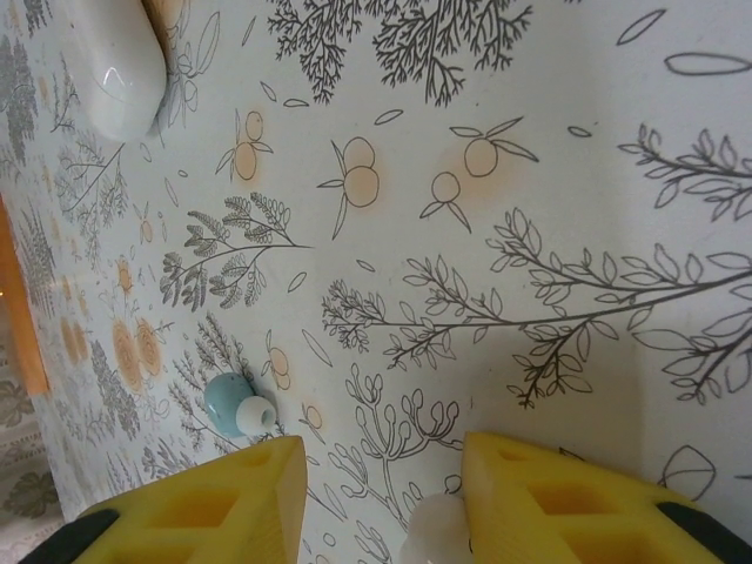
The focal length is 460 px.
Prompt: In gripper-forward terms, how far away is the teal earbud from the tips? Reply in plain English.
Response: The along-axis distance from the fingertips to the teal earbud works out to 4.4 centimeters.

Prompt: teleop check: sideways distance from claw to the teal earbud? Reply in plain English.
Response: The horizontal offset in the image from the tool tip to the teal earbud is 4.4 centimeters to the left.

